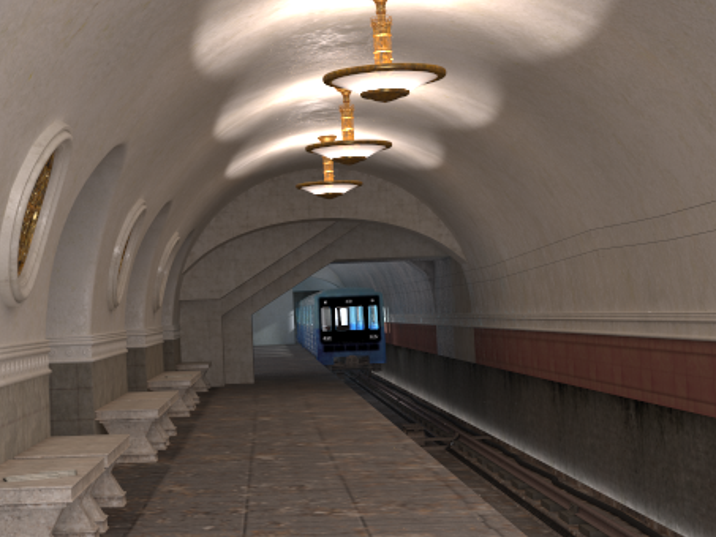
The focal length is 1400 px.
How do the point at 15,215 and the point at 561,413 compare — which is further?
the point at 561,413

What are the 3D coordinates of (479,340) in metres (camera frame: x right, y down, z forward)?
(2.21, 1.31, 26.23)

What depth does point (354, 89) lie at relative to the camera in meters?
11.5

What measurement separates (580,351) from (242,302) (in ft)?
37.4

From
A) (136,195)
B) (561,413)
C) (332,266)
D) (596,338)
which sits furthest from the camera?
(332,266)

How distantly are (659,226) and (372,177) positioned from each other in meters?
12.6

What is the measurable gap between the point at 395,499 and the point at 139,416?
3.84 m

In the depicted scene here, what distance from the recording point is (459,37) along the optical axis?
43.7ft

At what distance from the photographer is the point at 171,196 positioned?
689 inches

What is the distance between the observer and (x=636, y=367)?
15.4 meters

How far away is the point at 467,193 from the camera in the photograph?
71.7ft

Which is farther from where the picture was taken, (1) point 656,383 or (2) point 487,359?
(2) point 487,359

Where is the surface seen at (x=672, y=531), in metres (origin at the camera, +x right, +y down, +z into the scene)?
(3.10, 2.61, 14.51)

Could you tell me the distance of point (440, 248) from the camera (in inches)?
1122

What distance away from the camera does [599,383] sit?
56.1ft

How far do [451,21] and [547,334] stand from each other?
8.09 meters

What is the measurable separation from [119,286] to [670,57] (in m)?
6.75

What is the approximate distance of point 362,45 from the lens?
1406 centimetres

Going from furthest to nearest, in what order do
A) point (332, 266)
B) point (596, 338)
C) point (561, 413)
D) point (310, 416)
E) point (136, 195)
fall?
point (332, 266) → point (561, 413) → point (310, 416) → point (596, 338) → point (136, 195)

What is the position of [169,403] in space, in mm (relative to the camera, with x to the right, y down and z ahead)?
(-2007, 1445, 14905)

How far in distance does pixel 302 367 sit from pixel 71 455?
2673cm

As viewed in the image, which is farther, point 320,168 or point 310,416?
point 320,168

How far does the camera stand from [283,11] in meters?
11.6
